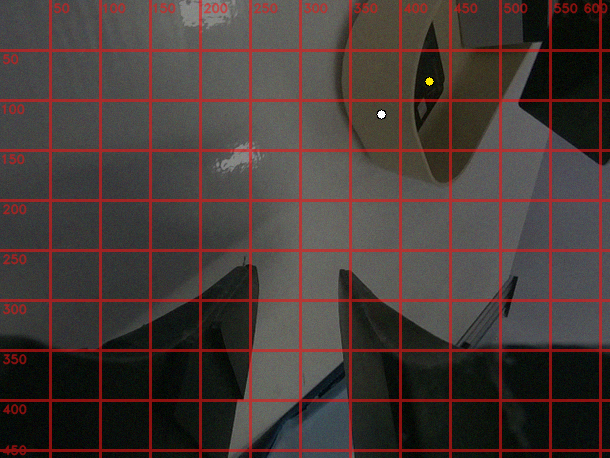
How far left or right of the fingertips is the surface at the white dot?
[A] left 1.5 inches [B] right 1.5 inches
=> B
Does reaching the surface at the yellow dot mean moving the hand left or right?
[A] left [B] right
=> B
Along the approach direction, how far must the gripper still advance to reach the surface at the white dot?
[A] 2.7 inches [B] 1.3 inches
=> A
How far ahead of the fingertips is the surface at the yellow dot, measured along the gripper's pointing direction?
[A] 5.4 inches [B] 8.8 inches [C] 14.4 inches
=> A
